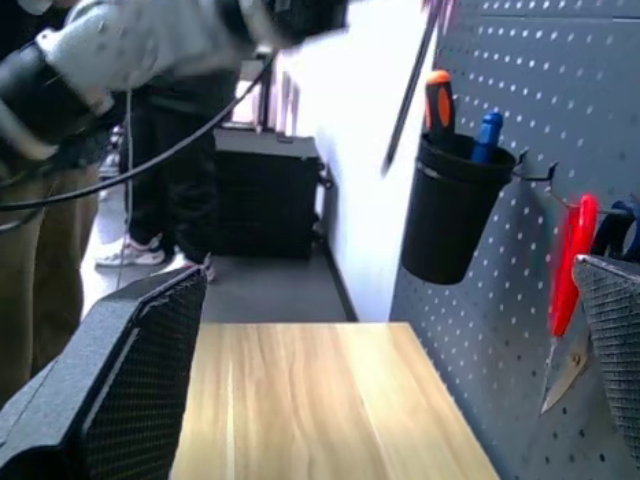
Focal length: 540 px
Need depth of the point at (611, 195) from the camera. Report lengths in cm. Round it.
I'd estimate 35 centimeters.
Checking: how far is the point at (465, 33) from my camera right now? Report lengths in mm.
Its depth is about 585 millimeters.
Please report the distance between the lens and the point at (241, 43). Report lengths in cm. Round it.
It's 34 centimeters away.
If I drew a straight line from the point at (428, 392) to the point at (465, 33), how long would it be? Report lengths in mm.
My estimate is 395 millimeters.
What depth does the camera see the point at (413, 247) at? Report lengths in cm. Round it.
46 centimeters or so.
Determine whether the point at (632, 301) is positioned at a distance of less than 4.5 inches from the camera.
yes
